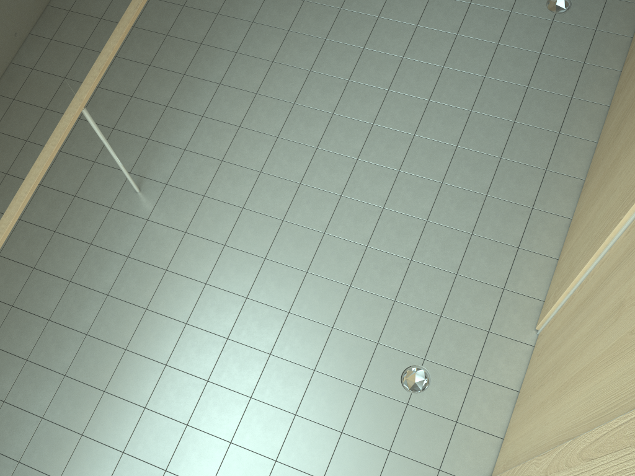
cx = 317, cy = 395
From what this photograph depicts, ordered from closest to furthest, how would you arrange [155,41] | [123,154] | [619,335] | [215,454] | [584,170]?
[619,335], [215,454], [584,170], [123,154], [155,41]

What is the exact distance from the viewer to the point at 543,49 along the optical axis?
3959 mm

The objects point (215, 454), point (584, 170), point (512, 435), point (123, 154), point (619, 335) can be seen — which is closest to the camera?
point (619, 335)

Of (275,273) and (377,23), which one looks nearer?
(275,273)

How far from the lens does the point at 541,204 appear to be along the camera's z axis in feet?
11.9

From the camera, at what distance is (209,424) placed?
3.46 m

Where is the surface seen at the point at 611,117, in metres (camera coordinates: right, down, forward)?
(1.97, -1.86, 3.53)

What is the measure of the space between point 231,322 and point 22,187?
1438 mm

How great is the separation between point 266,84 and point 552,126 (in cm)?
218

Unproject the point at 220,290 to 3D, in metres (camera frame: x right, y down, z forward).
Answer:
(-0.68, -0.74, 3.70)

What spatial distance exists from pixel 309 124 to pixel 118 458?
9.24 ft

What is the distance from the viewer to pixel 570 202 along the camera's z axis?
3615mm

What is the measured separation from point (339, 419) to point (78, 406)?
1.78 m

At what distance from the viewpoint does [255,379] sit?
3.51m

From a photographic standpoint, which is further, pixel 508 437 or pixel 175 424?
pixel 175 424

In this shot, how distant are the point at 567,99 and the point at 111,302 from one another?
11.8 feet

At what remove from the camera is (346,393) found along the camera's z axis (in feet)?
11.2

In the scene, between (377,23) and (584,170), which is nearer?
(584,170)

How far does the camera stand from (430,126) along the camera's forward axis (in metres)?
3.88

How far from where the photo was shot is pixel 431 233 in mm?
3657

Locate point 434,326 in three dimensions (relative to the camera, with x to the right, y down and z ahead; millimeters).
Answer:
(772, -454, 3479)

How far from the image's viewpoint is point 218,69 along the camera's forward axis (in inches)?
166

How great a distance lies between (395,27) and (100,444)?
3876 mm
